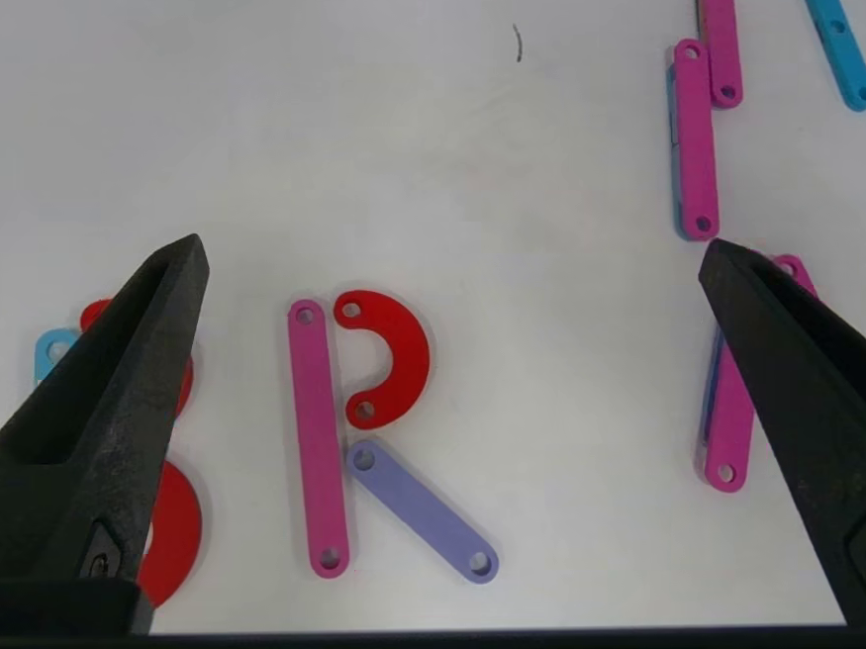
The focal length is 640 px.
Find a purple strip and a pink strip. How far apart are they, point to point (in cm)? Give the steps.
Purple strip: at (418, 510), depth ≈ 29.6 cm
Pink strip: at (317, 437), depth ≈ 30.1 cm
Offset in the image plane ≈ 5.8 cm
Depth offset = 30.1 - 29.6 = 0.5 cm
Distance = √(offset in the image plane² + depth offset²) = √(5.8² + 0.5²) = 5.8 cm
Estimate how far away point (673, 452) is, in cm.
32.1
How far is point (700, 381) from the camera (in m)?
0.334
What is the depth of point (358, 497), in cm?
30.0
